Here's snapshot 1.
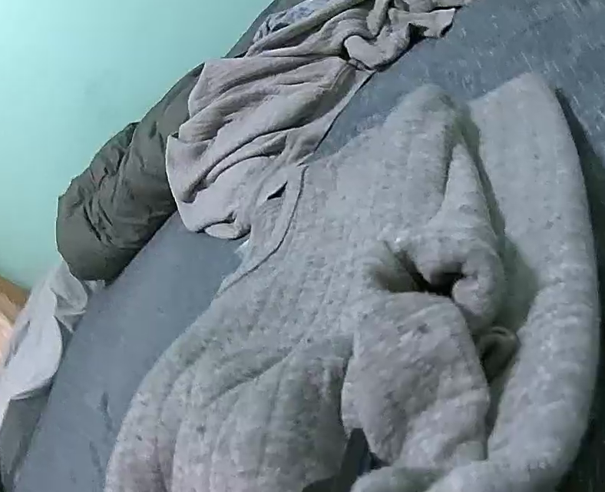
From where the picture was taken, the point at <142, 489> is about 168 mm away.
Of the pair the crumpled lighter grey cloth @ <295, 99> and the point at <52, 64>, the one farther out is the point at <52, 64>.
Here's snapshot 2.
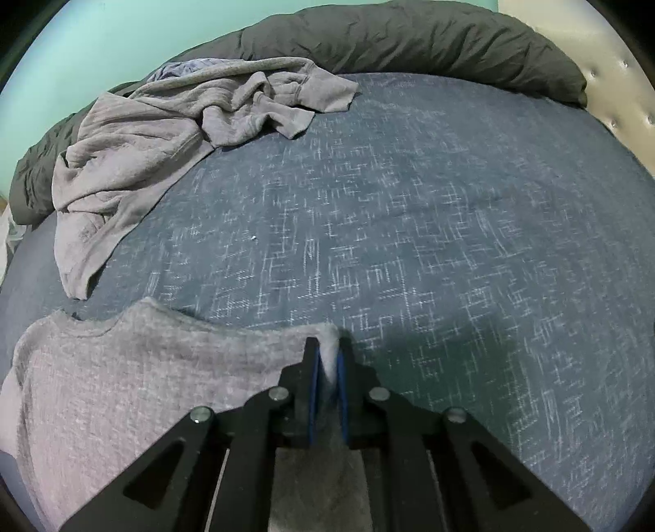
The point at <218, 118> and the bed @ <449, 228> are 296 mm apart.
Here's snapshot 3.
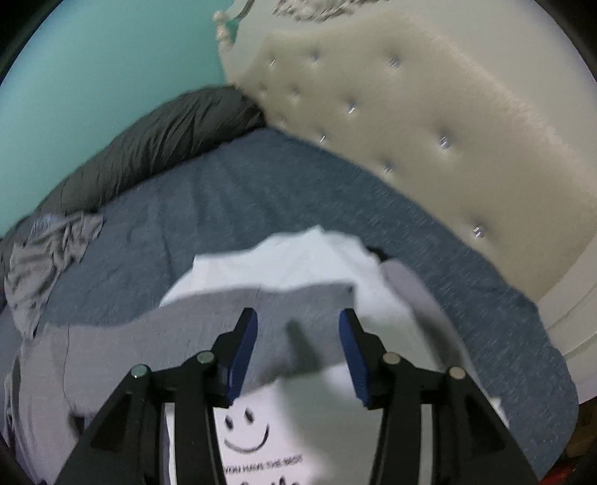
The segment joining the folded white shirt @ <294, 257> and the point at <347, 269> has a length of 50 mm.
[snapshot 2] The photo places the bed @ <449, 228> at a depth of 159 mm.
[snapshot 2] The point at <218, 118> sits 251 mm from the camera.
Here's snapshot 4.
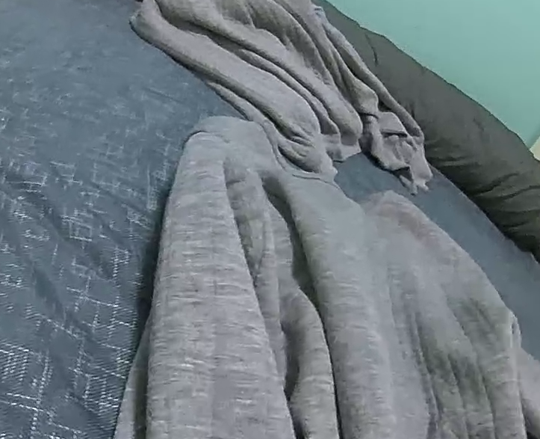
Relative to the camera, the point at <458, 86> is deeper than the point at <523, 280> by 371 mm.
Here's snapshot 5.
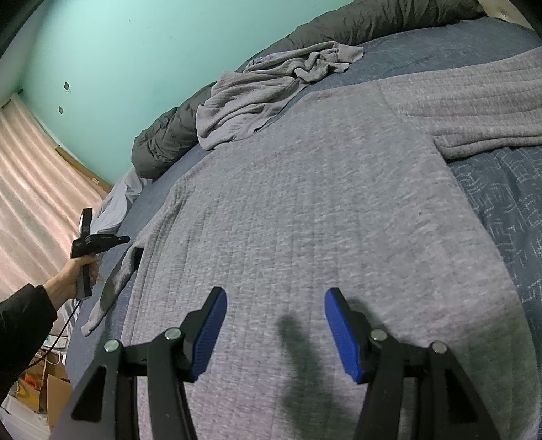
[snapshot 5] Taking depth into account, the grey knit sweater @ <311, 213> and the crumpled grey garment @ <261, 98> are 425 mm apart.
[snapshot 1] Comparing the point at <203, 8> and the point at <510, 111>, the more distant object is the point at <203, 8>.
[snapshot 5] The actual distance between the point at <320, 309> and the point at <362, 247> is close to 49 mm.
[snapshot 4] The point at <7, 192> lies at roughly 198 mm from the camera.
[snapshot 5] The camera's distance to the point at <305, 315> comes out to 129 mm.
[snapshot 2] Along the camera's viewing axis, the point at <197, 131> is 257 mm out.
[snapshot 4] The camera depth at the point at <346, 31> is 843 mm.
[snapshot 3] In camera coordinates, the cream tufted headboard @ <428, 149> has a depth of 259 mm.
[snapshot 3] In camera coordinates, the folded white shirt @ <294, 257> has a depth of 202 mm.
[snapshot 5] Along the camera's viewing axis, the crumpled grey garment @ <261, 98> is 483 mm out.
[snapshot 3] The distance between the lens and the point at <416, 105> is 233 mm.
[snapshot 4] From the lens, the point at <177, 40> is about 510 mm away.
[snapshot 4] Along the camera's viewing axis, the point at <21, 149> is 231 mm out.
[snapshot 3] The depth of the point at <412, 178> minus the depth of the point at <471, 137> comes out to 125 mm.
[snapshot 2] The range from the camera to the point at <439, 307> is 132 mm.
